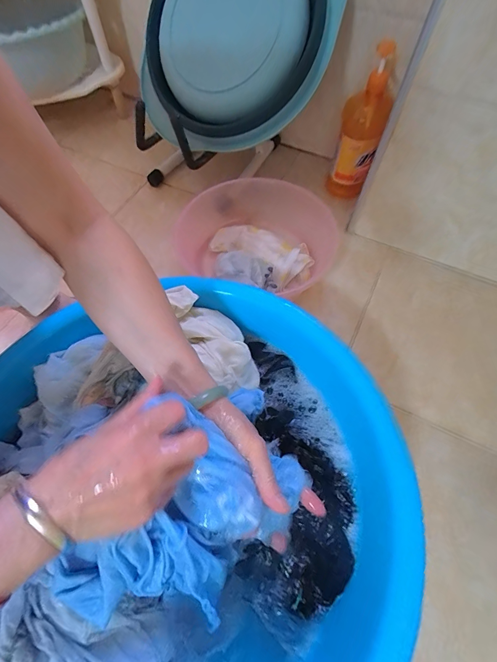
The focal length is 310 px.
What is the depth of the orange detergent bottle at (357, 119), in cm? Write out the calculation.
Edge pixels: (393, 40), (335, 196)
Real size ≈ 35.0 cm
Size in the image = √((393 - 335)² + (196 - 40)²) = 166 px
Depth = focal length × real size / size in the image = 310 × 35.0 / 166 = 65.4 cm
